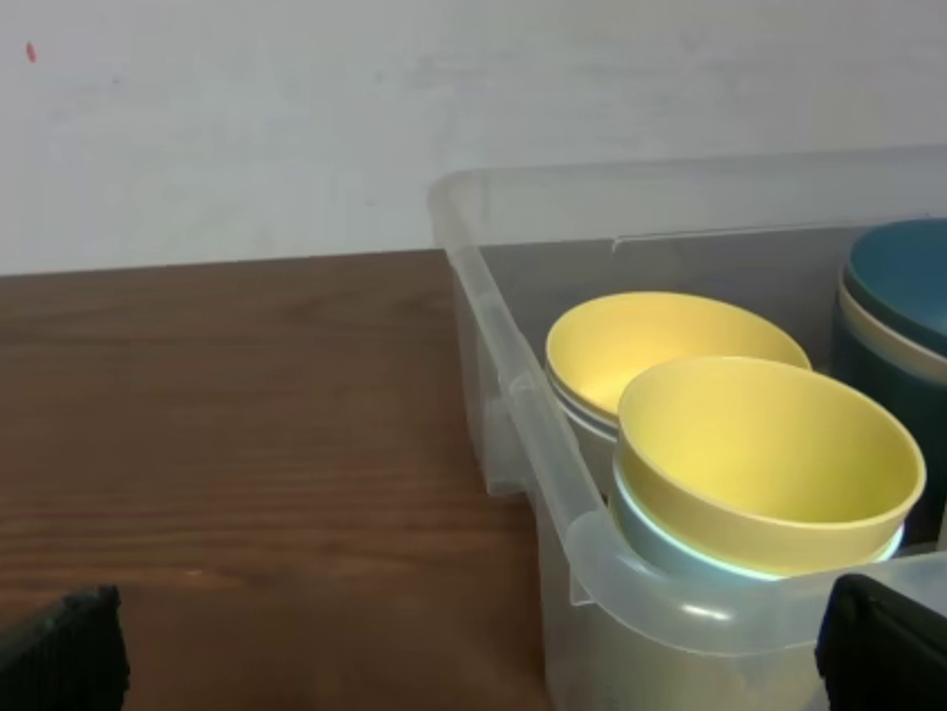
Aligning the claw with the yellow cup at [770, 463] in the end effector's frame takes 9.5 cm right and 5.2 cm down.
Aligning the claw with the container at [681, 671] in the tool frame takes 5.5 cm right and 7.4 cm down.
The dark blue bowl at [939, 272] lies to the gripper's right.
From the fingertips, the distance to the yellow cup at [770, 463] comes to 15.7 cm.
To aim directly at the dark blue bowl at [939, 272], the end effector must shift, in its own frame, down.
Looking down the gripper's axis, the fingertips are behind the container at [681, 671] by 5.5 cm.
